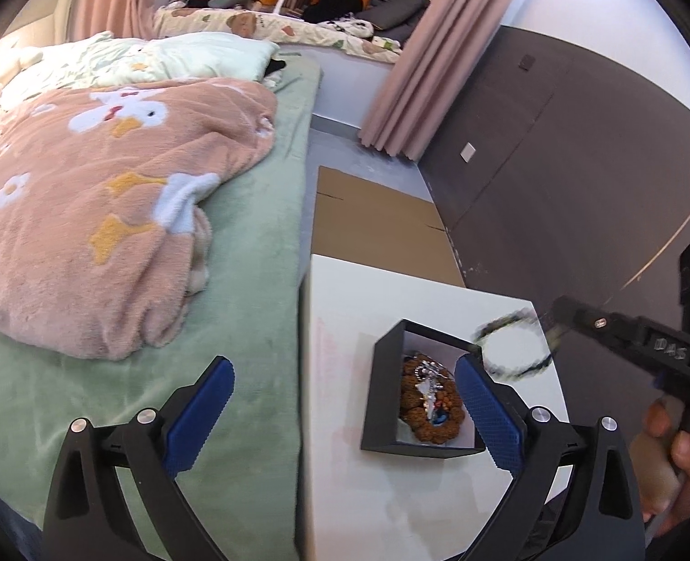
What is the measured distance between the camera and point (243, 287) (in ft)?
0.93

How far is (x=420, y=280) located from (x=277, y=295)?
0.20 m

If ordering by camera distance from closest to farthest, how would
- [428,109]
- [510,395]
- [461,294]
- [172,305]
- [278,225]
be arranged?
[510,395] → [172,305] → [278,225] → [461,294] → [428,109]

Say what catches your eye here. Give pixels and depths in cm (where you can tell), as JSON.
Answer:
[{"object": "small silver-coloured ornament", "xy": [427, 389], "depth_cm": 24.8}, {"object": "dark beaded bracelet", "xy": [515, 348]}, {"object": "pale green sheet", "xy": [252, 270], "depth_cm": 30.0}, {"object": "pale floor", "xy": [342, 151], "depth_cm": 151.1}]

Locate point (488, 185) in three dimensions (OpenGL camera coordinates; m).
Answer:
(0.659, 0.434, -1.107)

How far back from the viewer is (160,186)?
0.23 meters

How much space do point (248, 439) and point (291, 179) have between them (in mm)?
389

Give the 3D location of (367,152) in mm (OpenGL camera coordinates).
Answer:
(145, 800, -1622)

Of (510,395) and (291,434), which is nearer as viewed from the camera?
(510,395)

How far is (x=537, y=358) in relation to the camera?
38.8 cm

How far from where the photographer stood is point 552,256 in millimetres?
755

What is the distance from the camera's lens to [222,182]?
35.6 cm

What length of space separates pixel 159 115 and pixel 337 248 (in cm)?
79.5

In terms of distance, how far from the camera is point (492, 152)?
1085mm

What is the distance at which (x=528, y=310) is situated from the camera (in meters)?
0.46

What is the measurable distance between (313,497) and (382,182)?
4.861 ft

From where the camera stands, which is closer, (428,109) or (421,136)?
(428,109)

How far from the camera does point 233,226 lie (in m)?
0.33
